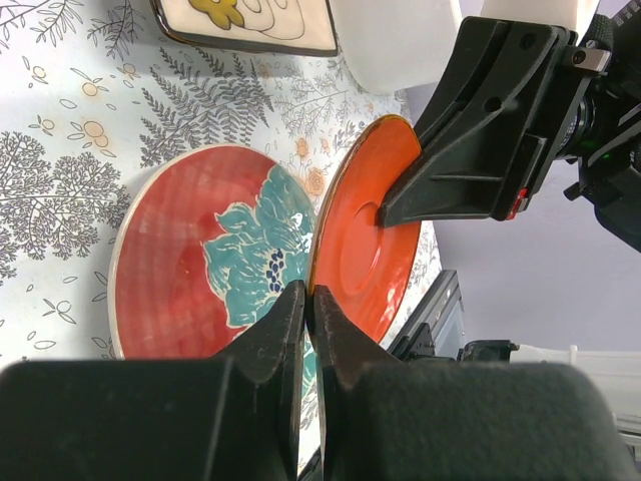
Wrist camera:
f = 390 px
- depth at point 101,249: 23.1 cm.
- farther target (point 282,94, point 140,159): Point 282,94.
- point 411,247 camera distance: 23.1 cm.
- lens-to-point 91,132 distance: 23.1 cm.
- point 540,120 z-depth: 21.1 cm.
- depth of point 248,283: 31.2 cm.
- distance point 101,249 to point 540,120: 25.9 cm.
